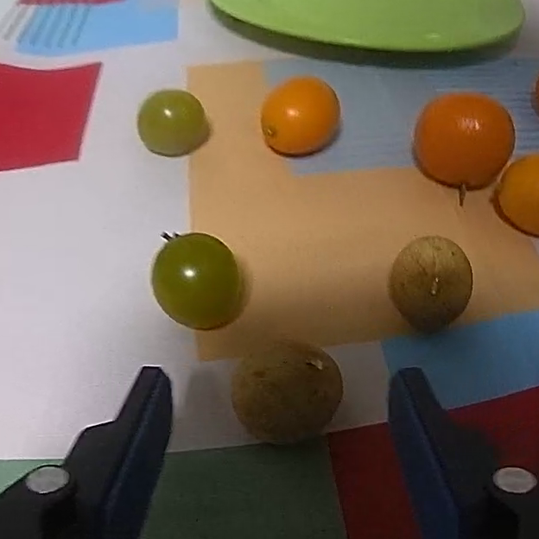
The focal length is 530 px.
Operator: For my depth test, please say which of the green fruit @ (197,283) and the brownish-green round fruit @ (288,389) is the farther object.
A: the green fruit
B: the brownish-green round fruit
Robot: A
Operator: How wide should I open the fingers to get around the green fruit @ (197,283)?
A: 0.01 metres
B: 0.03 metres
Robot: B
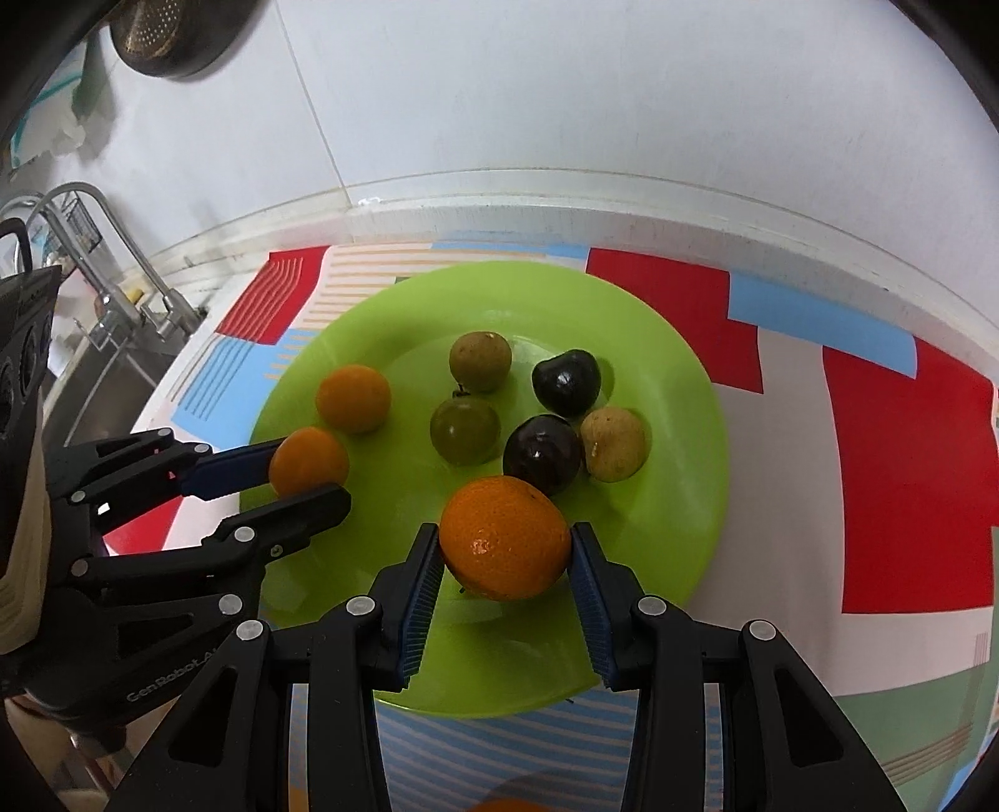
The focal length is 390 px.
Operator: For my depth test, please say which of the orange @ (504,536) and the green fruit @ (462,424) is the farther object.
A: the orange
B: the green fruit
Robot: B
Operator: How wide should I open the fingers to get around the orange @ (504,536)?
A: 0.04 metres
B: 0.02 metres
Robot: A
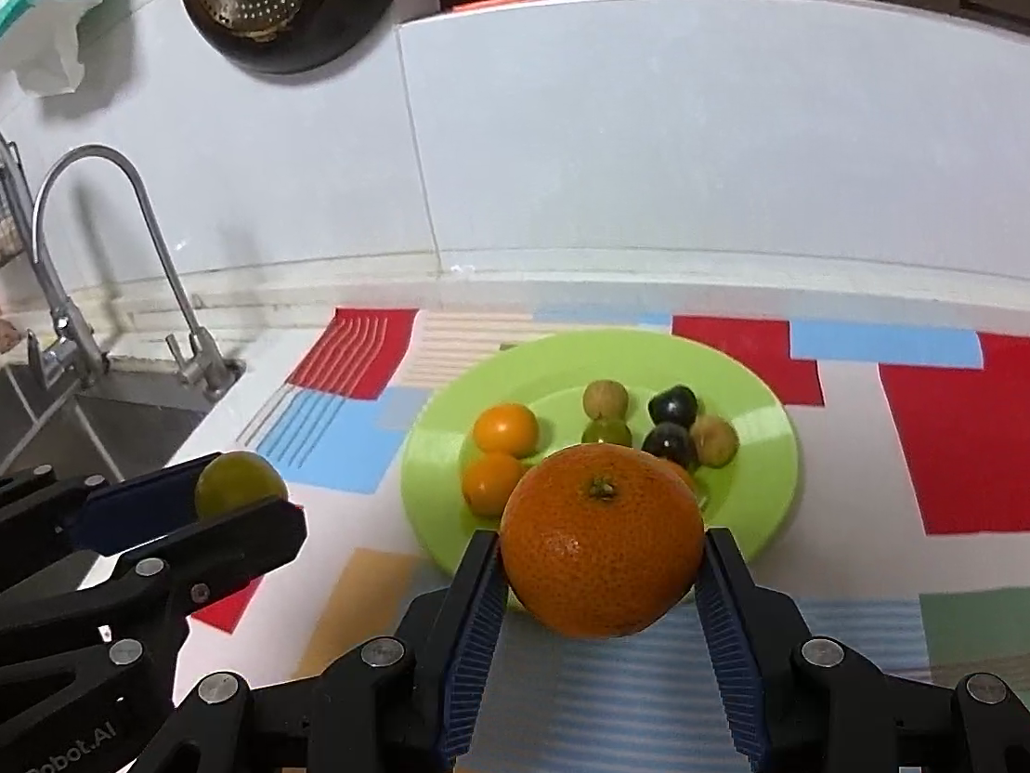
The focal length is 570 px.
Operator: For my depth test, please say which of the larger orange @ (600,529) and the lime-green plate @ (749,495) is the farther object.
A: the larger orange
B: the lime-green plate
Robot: B
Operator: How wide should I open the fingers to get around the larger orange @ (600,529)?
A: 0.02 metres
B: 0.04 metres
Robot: B
